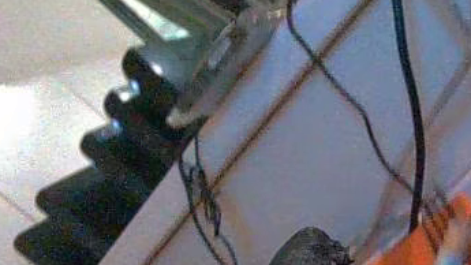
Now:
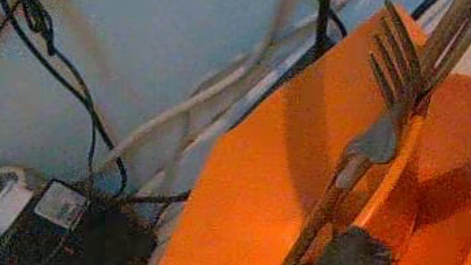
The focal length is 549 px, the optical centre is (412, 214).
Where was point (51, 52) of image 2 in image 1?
[216, 237]
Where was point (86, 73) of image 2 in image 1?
[238, 252]
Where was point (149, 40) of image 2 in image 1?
[285, 228]
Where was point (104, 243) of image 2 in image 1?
out of view
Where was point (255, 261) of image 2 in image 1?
out of view
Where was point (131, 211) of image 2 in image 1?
out of view
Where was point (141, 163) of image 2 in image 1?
out of view
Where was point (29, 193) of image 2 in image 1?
out of view
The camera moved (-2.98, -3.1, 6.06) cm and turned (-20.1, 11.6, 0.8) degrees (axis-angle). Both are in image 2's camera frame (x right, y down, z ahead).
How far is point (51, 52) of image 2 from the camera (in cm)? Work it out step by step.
In image 1: (216, 237)
Lens distortion: small
Corrected for the turn = (216, 237) rotated by (20.1, -11.6, -0.8) degrees = (62, 34)
Parallax in y = 34 - 52 = -18 px
Pixels from centre = 34 - 214 = -180 px
Depth = (focal length × move down - pixels from centre × move ahead) / parallax = (549 × (-3.1) - (-180) × 6.06) / (-18) = (-1701.9 - (-1090.8)) / (-18) = -611.1 / (-18) = 34.0 cm
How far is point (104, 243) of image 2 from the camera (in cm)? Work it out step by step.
In image 1: out of view, so can't triangulate
Depth by eye ≈ 47.7 cm
